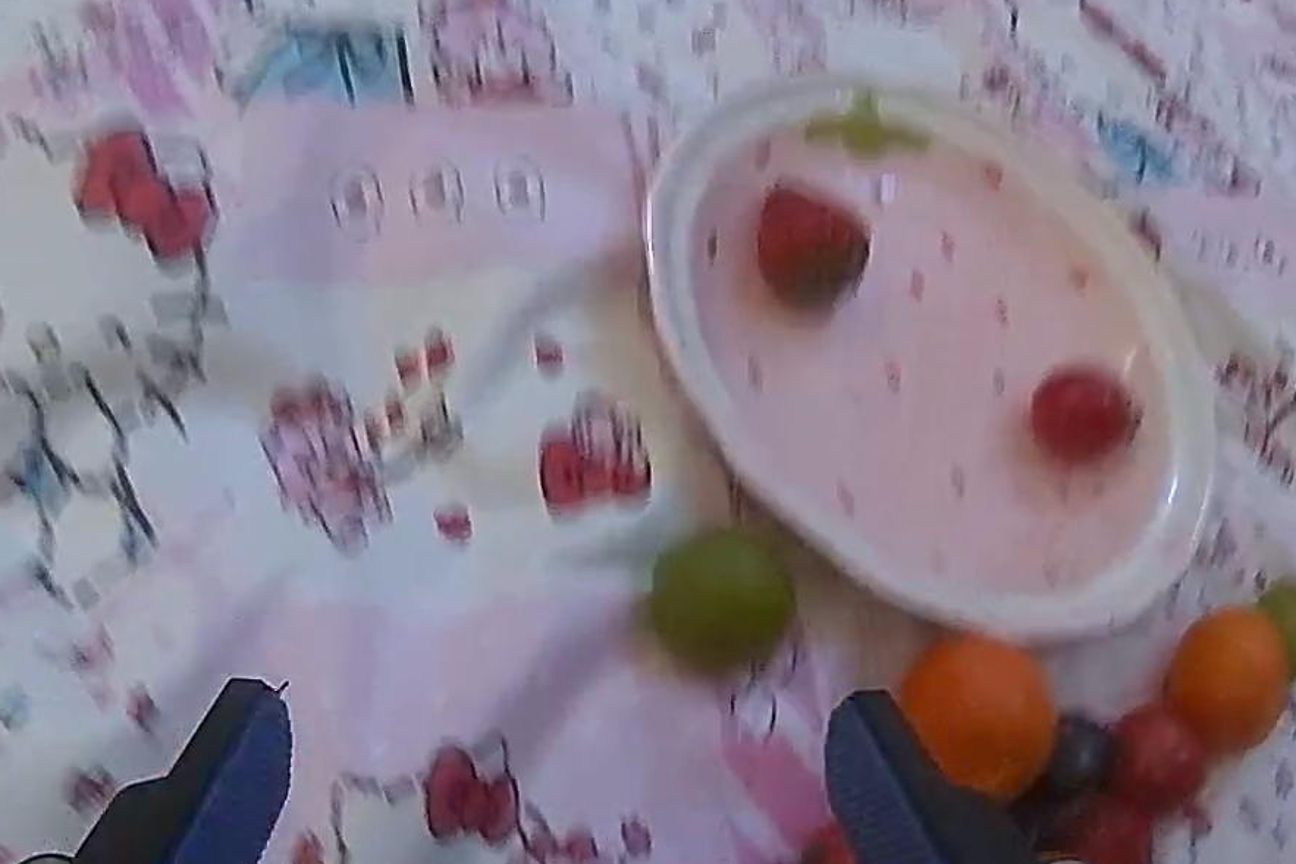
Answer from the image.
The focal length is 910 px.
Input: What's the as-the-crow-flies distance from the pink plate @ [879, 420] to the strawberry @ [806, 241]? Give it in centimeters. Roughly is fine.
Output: That's roughly 6 centimeters.
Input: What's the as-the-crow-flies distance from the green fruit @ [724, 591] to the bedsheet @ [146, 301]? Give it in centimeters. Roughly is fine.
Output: That's roughly 15 centimeters.
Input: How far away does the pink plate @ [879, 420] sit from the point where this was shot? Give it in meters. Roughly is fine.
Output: 0.25 meters.
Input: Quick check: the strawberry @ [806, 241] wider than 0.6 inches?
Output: yep
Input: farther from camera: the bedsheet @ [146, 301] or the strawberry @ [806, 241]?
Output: That's the strawberry.
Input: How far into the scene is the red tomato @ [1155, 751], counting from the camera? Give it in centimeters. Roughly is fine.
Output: I'd estimate 19 centimeters.
